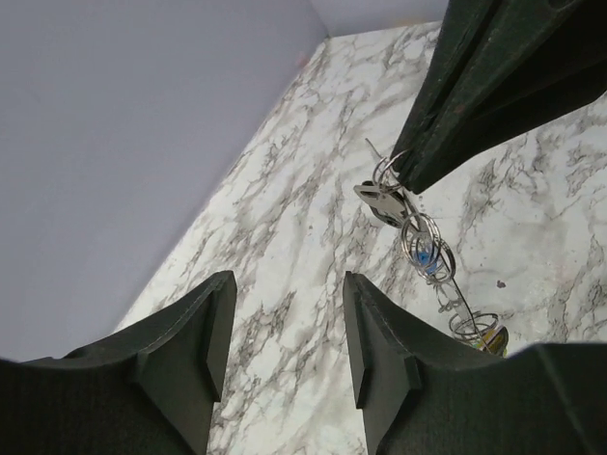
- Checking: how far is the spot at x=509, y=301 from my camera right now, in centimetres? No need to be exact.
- roughly 37 cm
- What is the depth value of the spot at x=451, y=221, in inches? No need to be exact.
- roughly 18 in
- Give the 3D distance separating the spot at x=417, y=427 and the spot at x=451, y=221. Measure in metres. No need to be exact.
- roughly 0.42 m
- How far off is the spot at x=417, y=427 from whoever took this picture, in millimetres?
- roughly 61 mm
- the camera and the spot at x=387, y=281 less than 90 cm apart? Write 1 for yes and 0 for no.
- 1
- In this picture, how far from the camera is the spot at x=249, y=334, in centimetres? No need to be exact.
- roughly 52 cm
